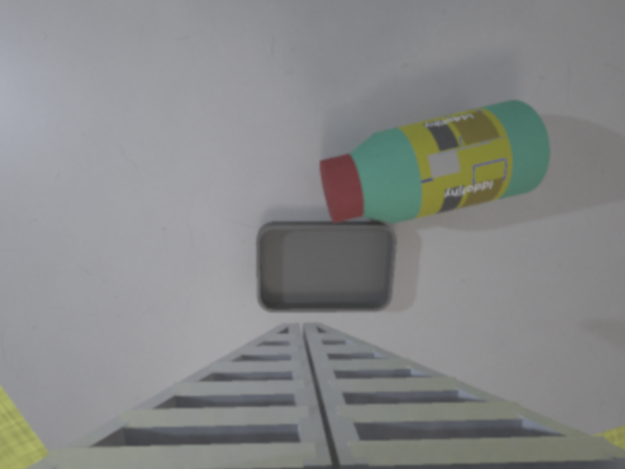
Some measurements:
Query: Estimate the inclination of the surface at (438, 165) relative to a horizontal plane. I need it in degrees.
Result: 10
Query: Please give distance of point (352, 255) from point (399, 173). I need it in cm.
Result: 6.3
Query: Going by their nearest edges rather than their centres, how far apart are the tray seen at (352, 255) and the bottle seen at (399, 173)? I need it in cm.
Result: 0.7
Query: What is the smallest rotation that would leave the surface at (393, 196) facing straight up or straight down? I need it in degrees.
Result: 29
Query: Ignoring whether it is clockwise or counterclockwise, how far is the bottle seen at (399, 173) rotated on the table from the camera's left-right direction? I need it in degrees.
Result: 12
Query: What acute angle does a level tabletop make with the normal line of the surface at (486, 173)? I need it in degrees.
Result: 79
